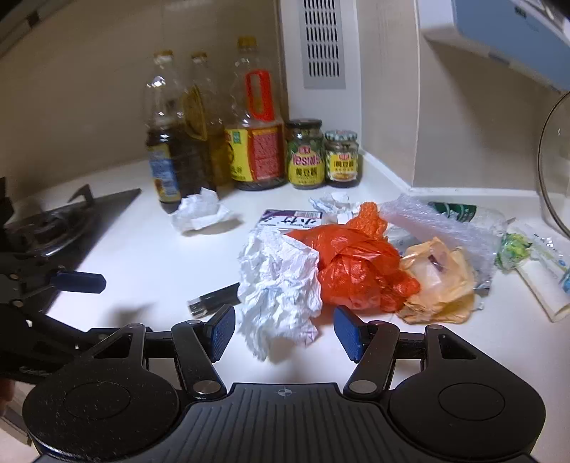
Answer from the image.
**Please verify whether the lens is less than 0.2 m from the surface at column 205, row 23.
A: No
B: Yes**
A

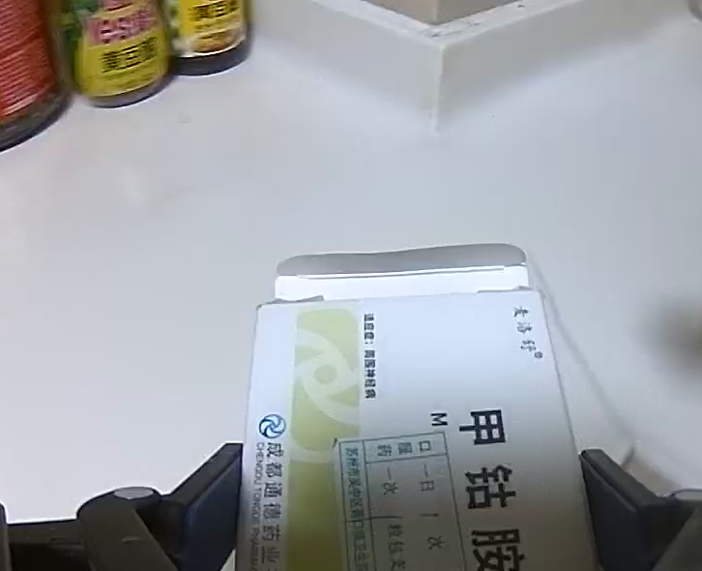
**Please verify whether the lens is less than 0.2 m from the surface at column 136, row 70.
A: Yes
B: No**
B

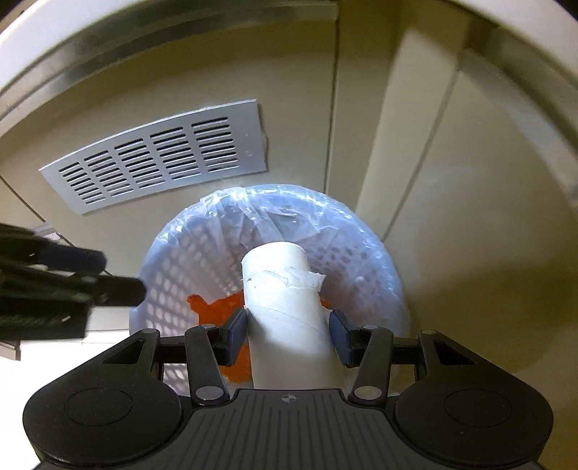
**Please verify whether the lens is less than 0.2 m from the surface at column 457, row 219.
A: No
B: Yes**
B

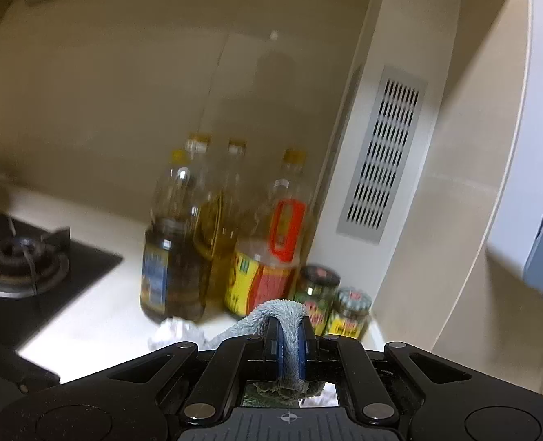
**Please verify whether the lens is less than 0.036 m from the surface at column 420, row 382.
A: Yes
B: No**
B

